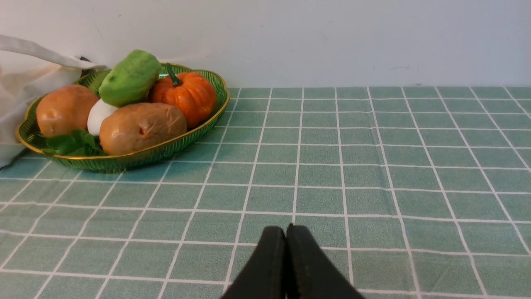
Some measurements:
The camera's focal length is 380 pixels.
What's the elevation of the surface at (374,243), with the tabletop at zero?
It's 0 mm up.

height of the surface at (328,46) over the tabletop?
Its height is 61 mm.

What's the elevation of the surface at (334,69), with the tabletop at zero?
Its height is 27 mm.

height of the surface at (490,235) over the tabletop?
Its height is 0 mm.

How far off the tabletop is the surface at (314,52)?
Its height is 53 mm.

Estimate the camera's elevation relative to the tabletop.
The camera is at 236 mm.

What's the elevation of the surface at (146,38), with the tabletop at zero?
It's 79 mm up.

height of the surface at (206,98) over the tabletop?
It's 38 mm up.

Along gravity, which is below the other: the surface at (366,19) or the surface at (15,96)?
It's the surface at (15,96).

